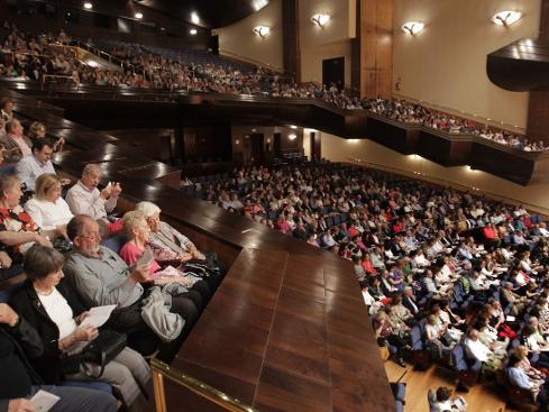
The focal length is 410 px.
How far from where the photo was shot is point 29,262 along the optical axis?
1.31 metres

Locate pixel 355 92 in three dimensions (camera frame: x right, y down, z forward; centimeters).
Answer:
(248, -350, 1269)

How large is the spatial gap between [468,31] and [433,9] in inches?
50.7

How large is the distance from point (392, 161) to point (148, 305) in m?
11.5

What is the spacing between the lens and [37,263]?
1.30 m

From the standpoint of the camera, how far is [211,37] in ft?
55.6

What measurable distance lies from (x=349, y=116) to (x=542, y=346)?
7.05 meters

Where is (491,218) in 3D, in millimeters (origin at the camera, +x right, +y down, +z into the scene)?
(4215, 241, 8179)

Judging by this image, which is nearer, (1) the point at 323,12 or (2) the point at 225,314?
(2) the point at 225,314

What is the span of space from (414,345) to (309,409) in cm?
310

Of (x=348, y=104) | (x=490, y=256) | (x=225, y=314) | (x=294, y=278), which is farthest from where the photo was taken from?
(x=348, y=104)

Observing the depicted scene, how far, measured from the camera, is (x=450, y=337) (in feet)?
13.7

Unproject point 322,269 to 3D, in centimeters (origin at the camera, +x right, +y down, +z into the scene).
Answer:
(27, 36, 228)

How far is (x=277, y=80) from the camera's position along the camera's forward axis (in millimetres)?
12675

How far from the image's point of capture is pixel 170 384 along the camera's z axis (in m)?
1.15

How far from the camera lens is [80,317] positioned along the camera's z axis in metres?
1.45

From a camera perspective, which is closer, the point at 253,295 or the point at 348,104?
the point at 253,295

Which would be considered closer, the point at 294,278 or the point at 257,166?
the point at 294,278

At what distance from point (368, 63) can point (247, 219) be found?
11070mm

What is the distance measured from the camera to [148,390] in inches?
55.6

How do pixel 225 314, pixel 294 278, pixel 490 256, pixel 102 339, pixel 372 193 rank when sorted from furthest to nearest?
pixel 372 193
pixel 490 256
pixel 294 278
pixel 225 314
pixel 102 339

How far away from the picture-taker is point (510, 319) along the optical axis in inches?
188

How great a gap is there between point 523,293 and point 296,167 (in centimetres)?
674
